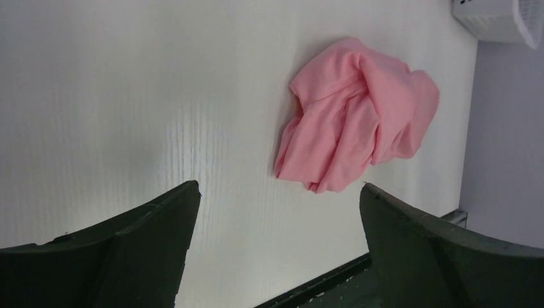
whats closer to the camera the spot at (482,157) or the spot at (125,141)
spot at (125,141)
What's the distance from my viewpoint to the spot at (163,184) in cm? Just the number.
21.1
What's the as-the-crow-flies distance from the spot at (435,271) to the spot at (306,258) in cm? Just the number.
27.2
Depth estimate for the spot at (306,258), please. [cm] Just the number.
33.2
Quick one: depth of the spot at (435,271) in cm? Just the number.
7.6
